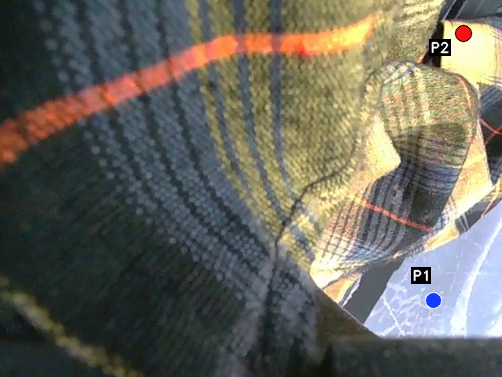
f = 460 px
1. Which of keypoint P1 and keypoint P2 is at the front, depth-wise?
keypoint P2
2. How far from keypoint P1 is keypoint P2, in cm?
~31 centimetres
